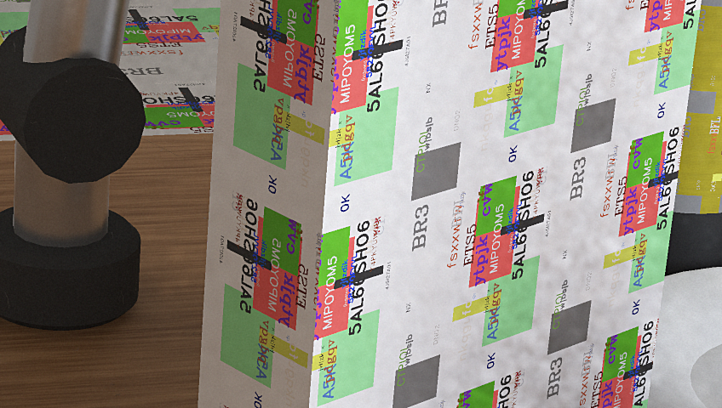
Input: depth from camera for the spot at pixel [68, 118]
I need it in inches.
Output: 41.6
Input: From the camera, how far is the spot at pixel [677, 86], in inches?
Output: 37.8
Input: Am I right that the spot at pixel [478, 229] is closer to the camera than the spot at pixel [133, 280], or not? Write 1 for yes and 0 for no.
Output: 1
